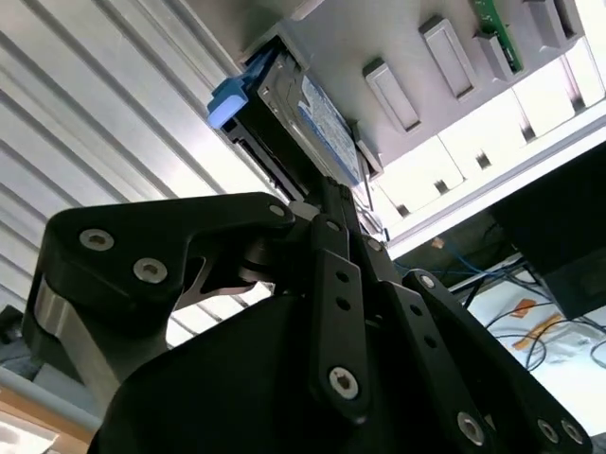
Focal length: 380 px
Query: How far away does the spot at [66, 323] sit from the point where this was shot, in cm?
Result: Around 7.5 centimetres.
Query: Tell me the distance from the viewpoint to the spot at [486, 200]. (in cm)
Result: Around 33.6 centimetres.
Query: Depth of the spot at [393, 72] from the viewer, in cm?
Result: Around 27.3 centimetres.
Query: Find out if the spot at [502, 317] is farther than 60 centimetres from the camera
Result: Yes.
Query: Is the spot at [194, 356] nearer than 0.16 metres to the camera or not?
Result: Yes.
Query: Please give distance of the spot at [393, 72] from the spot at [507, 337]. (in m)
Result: Around 1.467 metres.
